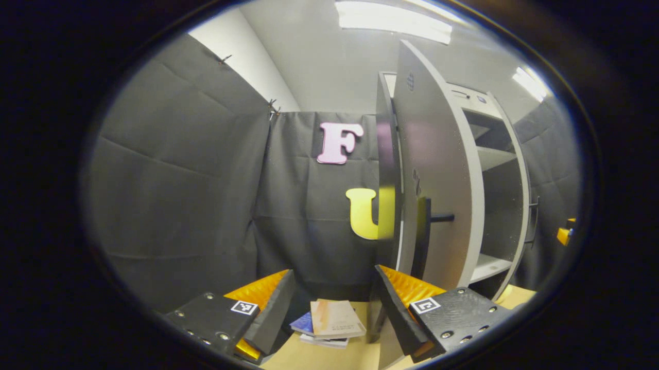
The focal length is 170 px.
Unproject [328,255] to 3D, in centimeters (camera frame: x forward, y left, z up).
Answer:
(90.4, 0.8, -46.1)

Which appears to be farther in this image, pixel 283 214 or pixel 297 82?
pixel 297 82

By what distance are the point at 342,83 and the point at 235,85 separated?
242.1cm

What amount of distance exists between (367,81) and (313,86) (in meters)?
1.07

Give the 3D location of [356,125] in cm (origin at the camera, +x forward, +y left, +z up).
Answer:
(120.2, -20.8, 55.6)

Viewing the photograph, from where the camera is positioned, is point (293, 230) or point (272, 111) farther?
point (272, 111)

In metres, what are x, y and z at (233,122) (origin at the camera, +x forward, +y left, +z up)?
(0.813, 0.591, 0.455)

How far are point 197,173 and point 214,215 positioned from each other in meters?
0.24

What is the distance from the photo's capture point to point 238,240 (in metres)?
0.77

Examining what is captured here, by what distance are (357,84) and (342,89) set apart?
1.087 ft

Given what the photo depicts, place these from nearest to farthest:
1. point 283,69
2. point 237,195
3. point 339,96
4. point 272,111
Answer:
point 237,195 → point 272,111 → point 283,69 → point 339,96

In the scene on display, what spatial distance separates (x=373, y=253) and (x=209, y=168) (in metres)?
1.03

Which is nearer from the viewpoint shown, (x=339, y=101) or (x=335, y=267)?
(x=335, y=267)

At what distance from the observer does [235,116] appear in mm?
819

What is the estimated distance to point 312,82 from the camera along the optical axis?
2.58 meters

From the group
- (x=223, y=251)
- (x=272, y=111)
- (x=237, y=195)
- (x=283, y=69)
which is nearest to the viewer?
(x=223, y=251)

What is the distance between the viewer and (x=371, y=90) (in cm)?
257.1

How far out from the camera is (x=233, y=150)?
81.8 centimetres

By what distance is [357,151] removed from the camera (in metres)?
1.12

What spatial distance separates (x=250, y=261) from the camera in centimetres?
81.4

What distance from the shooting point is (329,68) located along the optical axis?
2.17 m

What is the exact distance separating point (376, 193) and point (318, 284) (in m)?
0.74

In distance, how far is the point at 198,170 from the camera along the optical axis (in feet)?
1.91
